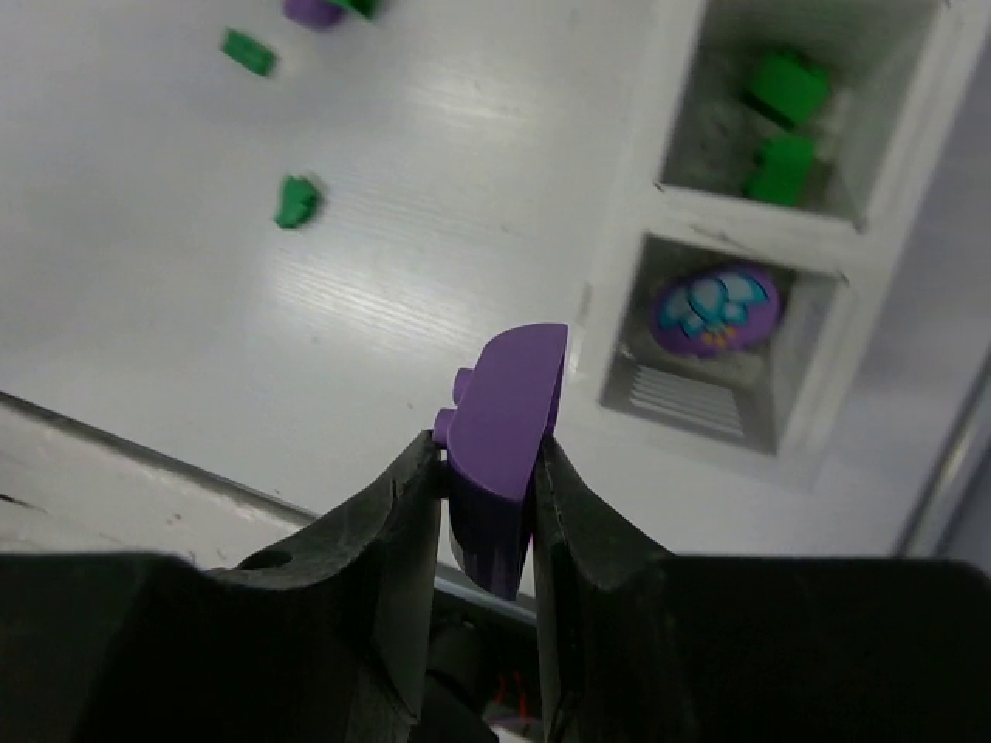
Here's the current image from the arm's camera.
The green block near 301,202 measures 2.4 cm across.
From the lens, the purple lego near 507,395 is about 14.1 cm away.
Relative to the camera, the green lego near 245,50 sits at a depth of 39.0 cm.
